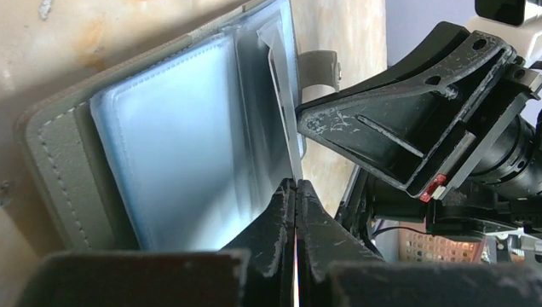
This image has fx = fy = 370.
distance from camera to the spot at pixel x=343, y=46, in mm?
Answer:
330 millimeters
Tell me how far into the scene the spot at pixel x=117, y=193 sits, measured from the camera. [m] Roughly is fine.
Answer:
0.10 meters
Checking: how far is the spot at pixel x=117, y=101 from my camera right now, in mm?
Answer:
87 millimeters
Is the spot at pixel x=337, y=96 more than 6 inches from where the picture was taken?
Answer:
yes
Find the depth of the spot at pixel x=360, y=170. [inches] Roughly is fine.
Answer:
16 inches
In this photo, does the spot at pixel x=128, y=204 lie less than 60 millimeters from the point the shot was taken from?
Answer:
no
